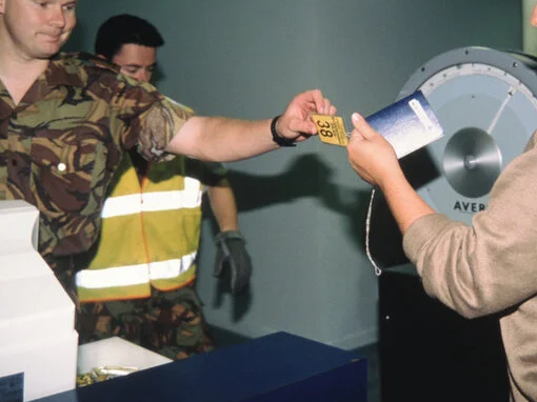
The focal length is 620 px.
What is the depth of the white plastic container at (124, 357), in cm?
128.5
